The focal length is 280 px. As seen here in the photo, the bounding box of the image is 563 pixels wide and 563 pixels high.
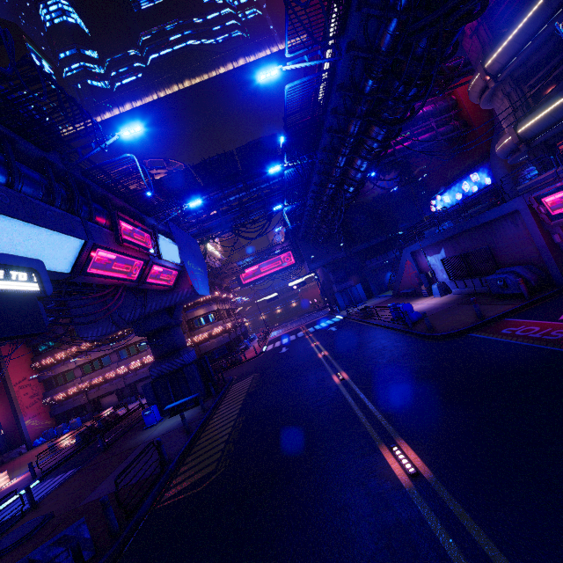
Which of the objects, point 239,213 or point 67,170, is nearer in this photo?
point 67,170

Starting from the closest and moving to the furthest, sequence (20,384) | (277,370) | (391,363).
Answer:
(391,363), (277,370), (20,384)

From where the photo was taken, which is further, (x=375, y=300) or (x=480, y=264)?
(x=375, y=300)

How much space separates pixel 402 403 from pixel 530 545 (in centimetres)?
522

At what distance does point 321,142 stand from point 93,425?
28.7 m

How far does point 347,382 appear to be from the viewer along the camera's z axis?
13.0m

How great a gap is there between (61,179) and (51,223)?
3511 mm

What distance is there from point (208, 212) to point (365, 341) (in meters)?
20.7

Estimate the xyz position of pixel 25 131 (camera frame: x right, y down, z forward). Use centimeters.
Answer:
(-859, -502, 943)

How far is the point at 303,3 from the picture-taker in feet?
23.3

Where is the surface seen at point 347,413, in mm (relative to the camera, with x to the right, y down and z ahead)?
(2372, 4697, 10055)

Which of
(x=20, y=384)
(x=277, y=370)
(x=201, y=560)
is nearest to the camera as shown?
(x=201, y=560)

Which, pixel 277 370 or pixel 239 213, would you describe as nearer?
pixel 277 370

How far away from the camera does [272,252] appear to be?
60750 millimetres

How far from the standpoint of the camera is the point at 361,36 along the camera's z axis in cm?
1030

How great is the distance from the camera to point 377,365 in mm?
13523

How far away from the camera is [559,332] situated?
948 centimetres

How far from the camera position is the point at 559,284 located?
1327cm

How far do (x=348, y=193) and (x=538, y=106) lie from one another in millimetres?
12110

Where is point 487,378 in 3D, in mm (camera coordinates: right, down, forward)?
(6269, 2954, 8555)

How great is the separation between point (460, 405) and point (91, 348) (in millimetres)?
41632

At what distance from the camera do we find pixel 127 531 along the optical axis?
26.4 feet

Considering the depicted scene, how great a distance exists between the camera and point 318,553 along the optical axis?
17.0 feet
